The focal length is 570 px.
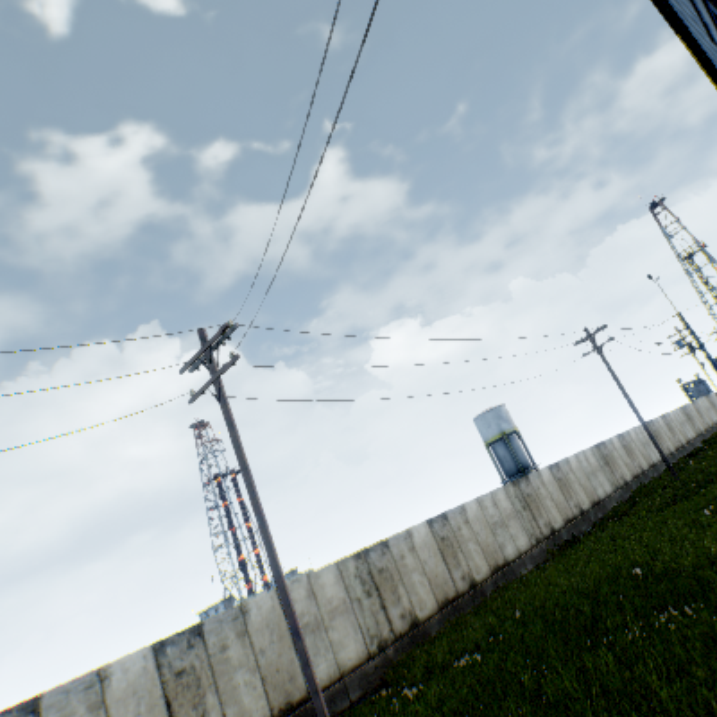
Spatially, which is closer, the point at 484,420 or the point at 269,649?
the point at 269,649

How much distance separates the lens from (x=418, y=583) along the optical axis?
2144cm

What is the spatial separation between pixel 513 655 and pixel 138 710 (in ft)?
27.8

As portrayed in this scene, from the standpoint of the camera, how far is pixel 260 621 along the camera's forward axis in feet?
56.6

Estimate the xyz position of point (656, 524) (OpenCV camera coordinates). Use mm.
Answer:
(10063, 5421, 19017)

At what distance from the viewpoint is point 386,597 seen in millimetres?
20272

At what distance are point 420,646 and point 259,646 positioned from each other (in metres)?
4.97

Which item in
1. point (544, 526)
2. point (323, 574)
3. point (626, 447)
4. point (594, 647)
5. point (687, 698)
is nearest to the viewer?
point (687, 698)

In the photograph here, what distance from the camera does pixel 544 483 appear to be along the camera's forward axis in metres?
30.1

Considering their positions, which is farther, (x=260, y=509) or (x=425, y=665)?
(x=425, y=665)

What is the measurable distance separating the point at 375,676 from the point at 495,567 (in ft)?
25.8

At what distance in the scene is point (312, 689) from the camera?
1248 cm

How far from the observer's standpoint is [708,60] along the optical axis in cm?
1929

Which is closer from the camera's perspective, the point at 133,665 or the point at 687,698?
the point at 687,698

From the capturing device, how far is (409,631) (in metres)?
20.2

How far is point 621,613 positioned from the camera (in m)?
12.1

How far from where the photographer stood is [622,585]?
13.8m

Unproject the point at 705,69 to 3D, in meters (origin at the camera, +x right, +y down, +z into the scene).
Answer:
(13.78, -11.45, 20.12)

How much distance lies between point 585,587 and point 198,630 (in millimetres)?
9900

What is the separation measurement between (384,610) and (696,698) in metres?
14.4

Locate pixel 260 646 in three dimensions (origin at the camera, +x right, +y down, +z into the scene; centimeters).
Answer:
(-245, 756, 1692)

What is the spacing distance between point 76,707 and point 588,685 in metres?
10.9

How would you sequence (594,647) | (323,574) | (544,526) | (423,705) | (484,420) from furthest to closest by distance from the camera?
1. (484,420)
2. (544,526)
3. (323,574)
4. (423,705)
5. (594,647)
